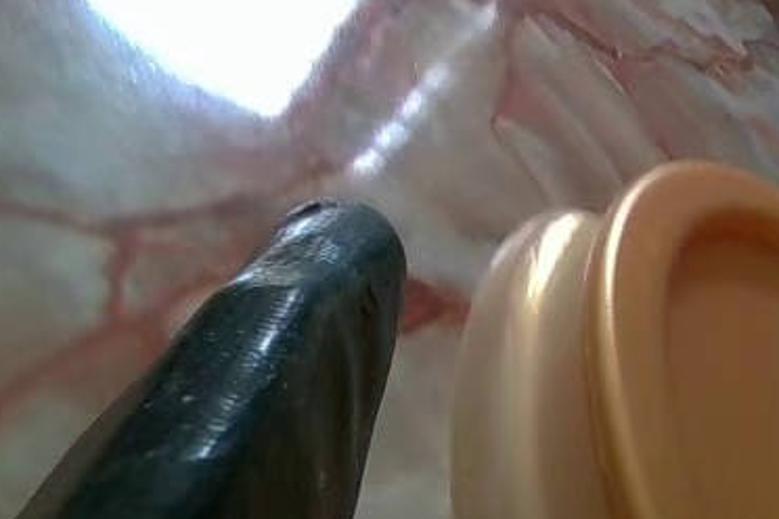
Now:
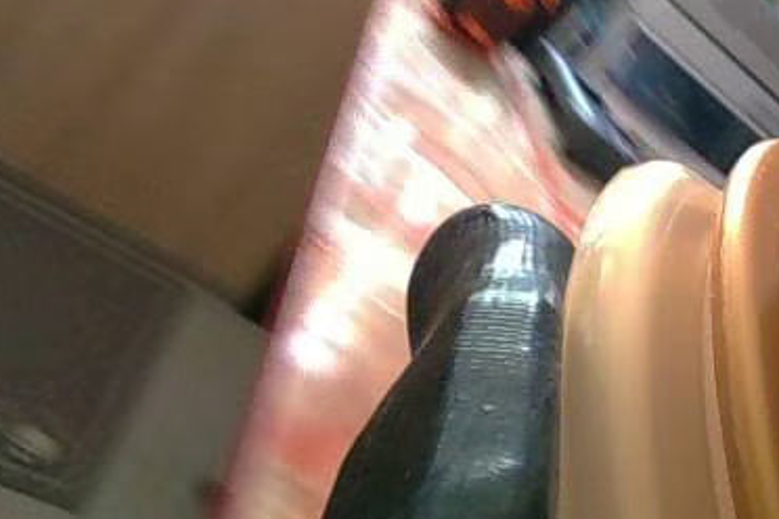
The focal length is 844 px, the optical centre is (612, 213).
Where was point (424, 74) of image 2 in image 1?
out of view
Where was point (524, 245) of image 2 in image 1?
on the gripper
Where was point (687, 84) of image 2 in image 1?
out of view
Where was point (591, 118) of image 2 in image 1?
out of view
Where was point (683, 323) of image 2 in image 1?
moved
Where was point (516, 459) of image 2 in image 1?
on the gripper
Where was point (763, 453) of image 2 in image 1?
moved
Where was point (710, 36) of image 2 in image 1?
out of view
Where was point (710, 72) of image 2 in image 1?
out of view
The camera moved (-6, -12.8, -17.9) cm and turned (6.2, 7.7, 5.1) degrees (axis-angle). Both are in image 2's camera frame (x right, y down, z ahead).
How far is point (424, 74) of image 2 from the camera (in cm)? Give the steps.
Same point in image 1: out of view, so can't triangulate
Estimated depth ~ 64.3 cm
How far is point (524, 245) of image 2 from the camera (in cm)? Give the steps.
Same point in image 1: it moves with the camera, so can't triangulate
Estimated depth ~ 9.1 cm
